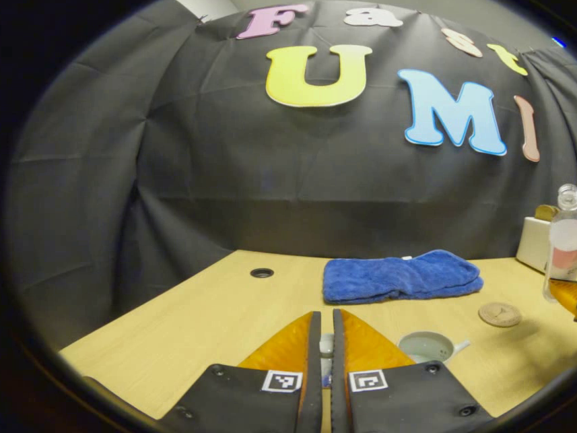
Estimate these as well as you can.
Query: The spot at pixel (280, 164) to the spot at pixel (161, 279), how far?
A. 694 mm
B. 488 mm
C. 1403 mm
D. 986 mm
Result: A.
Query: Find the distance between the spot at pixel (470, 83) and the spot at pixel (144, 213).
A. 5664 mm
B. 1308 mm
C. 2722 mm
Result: B.
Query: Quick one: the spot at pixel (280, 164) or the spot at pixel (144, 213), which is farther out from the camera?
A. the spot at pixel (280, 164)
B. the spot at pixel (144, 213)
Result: B.
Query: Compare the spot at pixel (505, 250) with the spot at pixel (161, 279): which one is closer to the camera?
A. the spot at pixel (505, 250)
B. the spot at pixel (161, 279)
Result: A.
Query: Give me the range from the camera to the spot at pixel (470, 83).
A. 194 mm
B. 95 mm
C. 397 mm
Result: C.
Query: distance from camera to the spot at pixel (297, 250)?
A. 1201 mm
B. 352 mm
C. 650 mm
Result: C.
